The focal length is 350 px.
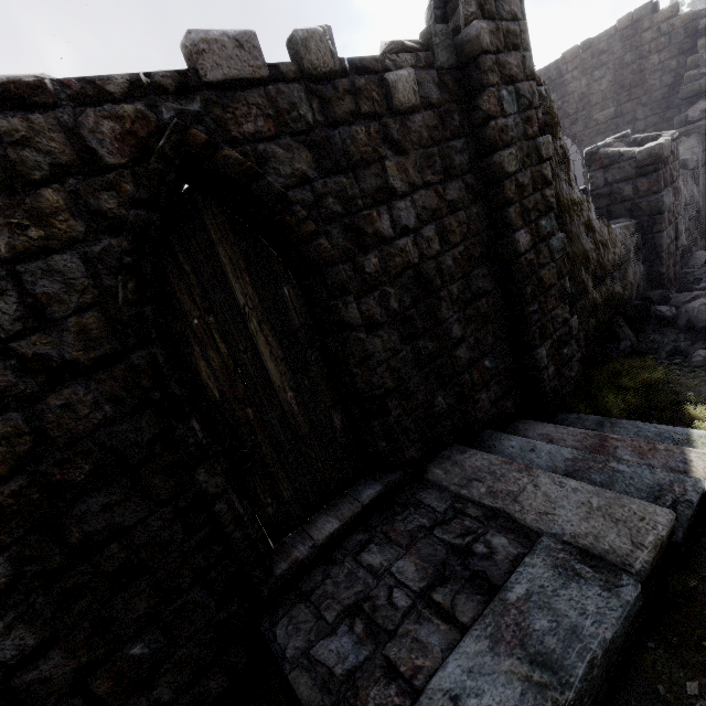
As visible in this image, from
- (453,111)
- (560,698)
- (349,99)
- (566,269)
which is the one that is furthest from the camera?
(566,269)

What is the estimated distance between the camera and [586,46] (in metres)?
14.8

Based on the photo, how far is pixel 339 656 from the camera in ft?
9.81

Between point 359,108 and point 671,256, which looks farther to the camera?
point 671,256

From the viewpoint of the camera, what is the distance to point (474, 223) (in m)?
4.89

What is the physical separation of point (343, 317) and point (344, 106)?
2126 millimetres

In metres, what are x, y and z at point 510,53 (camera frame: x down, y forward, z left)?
(-3.92, 4.62, -2.06)

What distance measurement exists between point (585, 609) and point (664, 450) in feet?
8.49

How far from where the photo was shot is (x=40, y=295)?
237 cm

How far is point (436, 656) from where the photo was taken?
2.75 meters

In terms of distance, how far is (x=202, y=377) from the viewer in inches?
132

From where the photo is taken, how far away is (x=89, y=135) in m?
2.42

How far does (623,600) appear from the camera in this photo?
2627mm

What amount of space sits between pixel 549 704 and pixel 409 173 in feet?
15.7

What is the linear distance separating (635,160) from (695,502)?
307 inches

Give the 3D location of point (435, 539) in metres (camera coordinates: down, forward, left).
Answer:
(1.96, 3.70, -0.86)

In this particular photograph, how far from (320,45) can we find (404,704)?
215 inches

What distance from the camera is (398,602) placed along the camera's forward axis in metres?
3.23

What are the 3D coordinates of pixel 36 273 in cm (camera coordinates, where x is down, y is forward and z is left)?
(-53, 235, 210)

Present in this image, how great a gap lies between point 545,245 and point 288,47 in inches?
169

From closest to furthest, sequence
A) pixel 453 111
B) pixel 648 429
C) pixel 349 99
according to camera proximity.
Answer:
pixel 349 99 → pixel 453 111 → pixel 648 429

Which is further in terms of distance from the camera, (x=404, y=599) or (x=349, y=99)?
(x=349, y=99)

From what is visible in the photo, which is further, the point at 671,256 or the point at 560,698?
the point at 671,256
